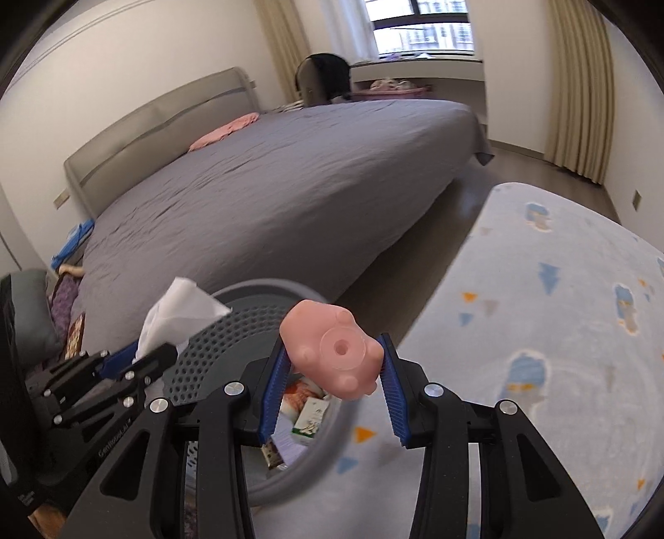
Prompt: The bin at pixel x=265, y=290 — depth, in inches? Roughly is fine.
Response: Roughly 12 in from the viewpoint.

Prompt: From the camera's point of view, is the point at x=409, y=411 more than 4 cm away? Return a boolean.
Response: true

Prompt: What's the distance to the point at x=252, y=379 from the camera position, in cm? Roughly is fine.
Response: Maybe 8 cm.

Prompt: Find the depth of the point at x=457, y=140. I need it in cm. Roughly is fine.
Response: 84 cm or so.

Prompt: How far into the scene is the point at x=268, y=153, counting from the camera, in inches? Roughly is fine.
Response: Estimated at 29 in.

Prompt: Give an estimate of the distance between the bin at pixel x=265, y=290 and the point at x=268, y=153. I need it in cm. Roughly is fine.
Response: That's roughly 61 cm.

